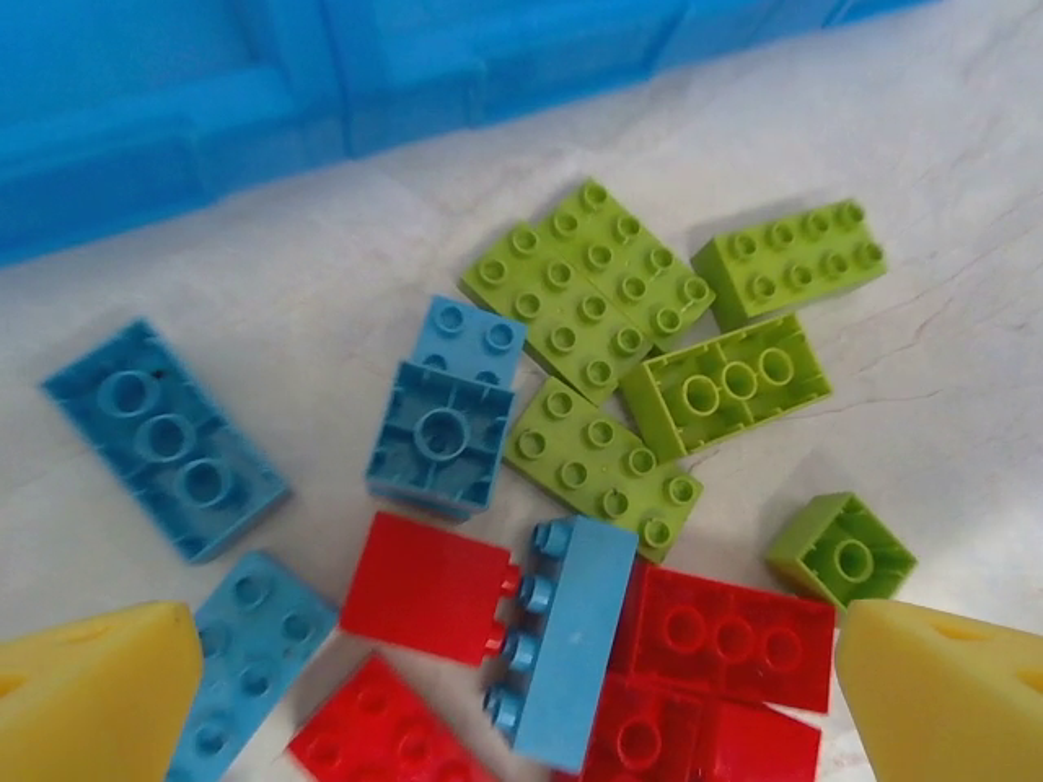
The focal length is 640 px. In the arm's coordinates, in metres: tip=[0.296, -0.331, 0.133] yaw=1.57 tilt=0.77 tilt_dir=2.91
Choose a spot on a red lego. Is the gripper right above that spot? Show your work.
Red lego: pixel (383, 733)
Spot straight below the gripper: (450, 612)
Gap right in the picture ≈ -0.016 m
Gap up in the picture ≈ -0.031 m
Picture right, in the arm's axes = (cos(yaw), sin(yaw)) = (cos(1.57), sin(1.57)) = (0.001, 1.000)
Picture up, in the arm's axes = (-sin(yaw), cos(yaw)) = (-1.000, 0.001)
Move = gap right × picture right + gap up × picture up = -0.016 × (0.001, 1.000) + (-0.031) × (-1.000, 0.001) = (0.031, -0.016) m
Goal = tip + move = (0.296, -0.331) + (0.031, -0.016) = (0.327, -0.347) m
Length of the move = √(0.031² + (-0.016)²) = 0.035 m
Lined up (within 0.02 m)? 0.035 ≥ 0.02, so no
